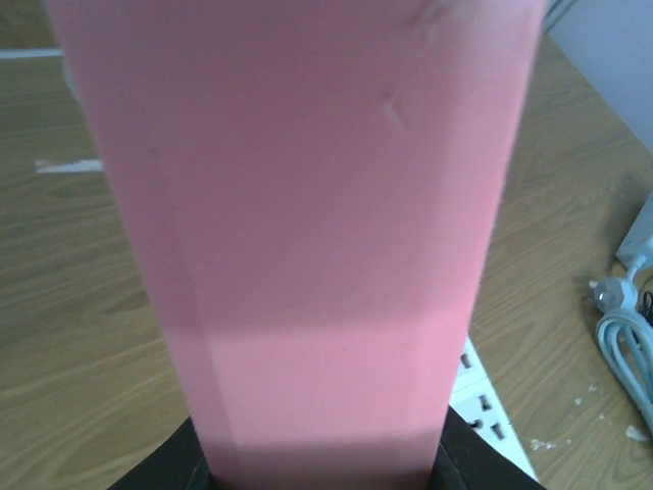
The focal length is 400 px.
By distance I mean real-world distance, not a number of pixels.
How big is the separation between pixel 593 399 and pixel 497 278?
0.132m

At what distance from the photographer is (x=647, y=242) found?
1.392ft

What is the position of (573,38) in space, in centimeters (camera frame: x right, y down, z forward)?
(43.9, -37.2, 69.7)

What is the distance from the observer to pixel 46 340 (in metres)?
0.227

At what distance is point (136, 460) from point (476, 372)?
0.224 m

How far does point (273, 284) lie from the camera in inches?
1.90

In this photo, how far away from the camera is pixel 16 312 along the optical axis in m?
0.227

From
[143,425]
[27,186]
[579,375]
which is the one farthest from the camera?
[579,375]

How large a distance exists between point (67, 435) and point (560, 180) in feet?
1.774

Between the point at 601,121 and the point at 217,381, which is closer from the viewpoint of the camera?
the point at 217,381

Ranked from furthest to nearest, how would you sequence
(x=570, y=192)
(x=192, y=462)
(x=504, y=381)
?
1. (x=570, y=192)
2. (x=504, y=381)
3. (x=192, y=462)

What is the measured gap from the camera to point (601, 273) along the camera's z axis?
435mm

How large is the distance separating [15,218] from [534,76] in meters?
0.653

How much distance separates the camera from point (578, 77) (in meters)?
0.644

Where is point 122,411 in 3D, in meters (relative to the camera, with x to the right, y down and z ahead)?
(-0.114, 0.092, 0.224)

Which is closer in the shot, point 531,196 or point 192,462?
point 192,462

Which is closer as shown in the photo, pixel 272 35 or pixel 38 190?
pixel 272 35

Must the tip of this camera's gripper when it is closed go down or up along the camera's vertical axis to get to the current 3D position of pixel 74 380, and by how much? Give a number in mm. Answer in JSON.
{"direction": "down", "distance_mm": 40}

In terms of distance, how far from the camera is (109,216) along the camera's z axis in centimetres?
27.1

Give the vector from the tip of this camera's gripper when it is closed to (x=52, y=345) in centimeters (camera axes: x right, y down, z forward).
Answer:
(-15.7, 2.1, 13.1)

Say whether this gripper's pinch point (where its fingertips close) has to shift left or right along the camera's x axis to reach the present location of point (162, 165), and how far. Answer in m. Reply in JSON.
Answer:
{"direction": "left", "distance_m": 0.018}

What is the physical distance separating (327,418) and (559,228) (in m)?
0.469

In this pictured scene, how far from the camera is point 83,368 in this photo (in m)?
0.227

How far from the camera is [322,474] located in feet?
0.214

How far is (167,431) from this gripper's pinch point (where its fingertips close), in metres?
0.176

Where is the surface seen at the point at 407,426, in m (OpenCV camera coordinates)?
(0.013, 0.027, 0.060)
